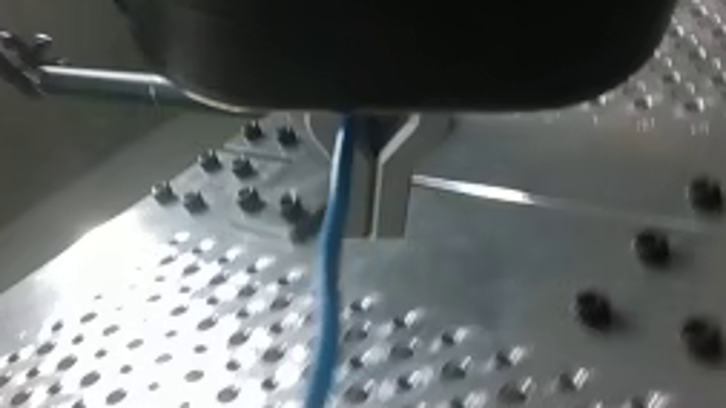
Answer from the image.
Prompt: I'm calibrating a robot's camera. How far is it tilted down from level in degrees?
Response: 27 deg

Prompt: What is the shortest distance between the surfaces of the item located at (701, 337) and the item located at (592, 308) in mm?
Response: 21 millimetres

